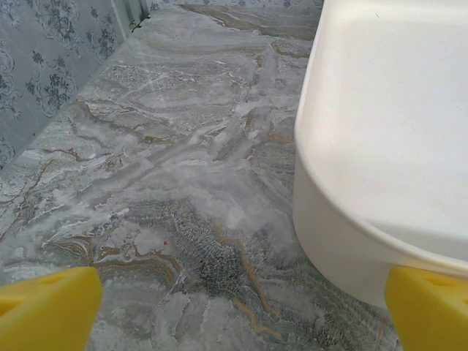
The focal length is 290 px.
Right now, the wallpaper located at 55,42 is 360 mm from the gripper tips.
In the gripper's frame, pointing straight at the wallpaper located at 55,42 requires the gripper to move up.
